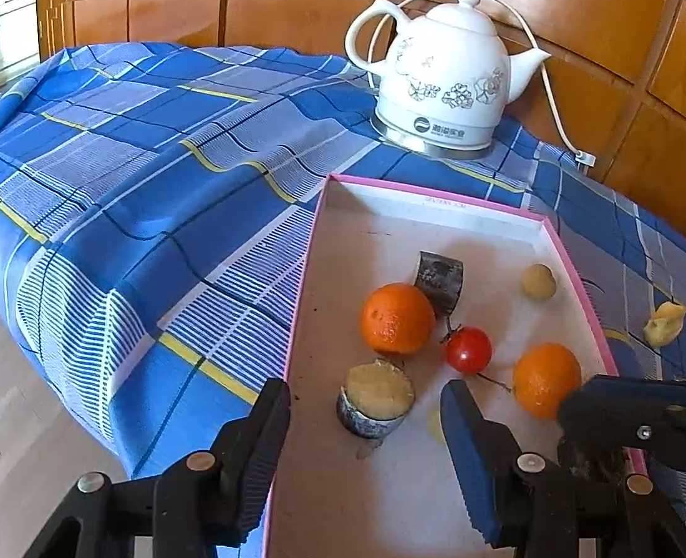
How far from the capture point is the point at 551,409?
0.548 feet

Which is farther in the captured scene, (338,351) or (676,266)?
(676,266)

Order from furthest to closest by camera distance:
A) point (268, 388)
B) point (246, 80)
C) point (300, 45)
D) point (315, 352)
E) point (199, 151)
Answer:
point (300, 45), point (246, 80), point (199, 151), point (315, 352), point (268, 388)

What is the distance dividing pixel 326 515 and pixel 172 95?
533 mm

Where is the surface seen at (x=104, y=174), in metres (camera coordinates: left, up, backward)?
(0.230, 0.100, -0.307)

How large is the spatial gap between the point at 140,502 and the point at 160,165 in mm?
299

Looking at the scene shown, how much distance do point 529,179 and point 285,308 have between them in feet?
1.130

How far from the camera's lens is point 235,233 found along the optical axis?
26.3 cm

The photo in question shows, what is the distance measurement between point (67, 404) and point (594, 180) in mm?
669

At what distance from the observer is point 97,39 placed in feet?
2.689

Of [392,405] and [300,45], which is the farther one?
[300,45]

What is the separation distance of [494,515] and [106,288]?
243 mm

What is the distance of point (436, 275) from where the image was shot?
0.213 m

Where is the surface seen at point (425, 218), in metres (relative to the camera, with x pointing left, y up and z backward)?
(-0.065, 0.049, -0.299)

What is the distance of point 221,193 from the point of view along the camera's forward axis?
10.54 inches

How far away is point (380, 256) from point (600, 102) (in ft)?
1.497

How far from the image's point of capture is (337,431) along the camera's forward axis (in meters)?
0.174

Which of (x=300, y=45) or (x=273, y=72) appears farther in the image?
(x=300, y=45)

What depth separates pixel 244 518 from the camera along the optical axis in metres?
0.067

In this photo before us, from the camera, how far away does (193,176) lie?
12.19 inches

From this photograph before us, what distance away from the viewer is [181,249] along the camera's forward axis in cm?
22.7

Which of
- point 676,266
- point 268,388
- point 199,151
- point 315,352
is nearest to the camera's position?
point 268,388

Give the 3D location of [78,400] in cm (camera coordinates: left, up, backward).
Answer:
(16.8, -7.5, -19.2)
